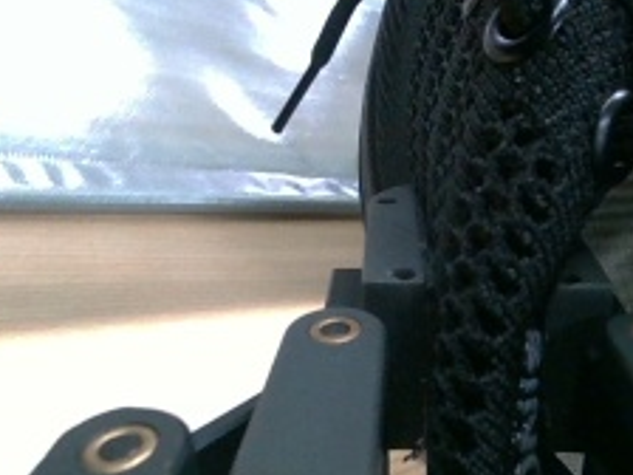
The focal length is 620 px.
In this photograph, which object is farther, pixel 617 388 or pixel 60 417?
pixel 60 417

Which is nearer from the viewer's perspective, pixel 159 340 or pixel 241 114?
pixel 159 340

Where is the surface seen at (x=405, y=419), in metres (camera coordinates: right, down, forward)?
(0.013, 0.026, 0.087)

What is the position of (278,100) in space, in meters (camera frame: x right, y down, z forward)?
(-0.021, -0.083, 0.385)

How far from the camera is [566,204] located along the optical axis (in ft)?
0.242

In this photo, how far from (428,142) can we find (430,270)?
24mm

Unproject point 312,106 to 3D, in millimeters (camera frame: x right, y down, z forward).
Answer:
(-1, -83, 397)

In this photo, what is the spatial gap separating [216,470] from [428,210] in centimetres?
4.8

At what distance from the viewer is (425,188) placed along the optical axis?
0.327 ft

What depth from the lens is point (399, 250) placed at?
0.093m

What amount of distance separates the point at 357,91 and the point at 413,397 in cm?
37.1

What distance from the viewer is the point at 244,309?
27.1 centimetres

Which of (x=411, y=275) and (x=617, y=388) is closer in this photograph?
(x=617, y=388)

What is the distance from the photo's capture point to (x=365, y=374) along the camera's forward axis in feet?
0.228

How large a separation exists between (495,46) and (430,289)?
3.4cm

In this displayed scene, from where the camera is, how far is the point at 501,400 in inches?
2.92

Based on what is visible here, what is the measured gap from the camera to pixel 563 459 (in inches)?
3.10

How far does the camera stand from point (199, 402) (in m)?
0.235

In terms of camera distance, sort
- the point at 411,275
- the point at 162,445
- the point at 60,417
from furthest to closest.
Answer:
the point at 60,417 > the point at 411,275 > the point at 162,445

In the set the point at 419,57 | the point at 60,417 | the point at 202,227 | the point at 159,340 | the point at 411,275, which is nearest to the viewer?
the point at 411,275

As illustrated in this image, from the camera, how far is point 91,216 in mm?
272

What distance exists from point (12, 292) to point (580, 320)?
0.693 feet

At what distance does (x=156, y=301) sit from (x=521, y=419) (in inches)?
7.95
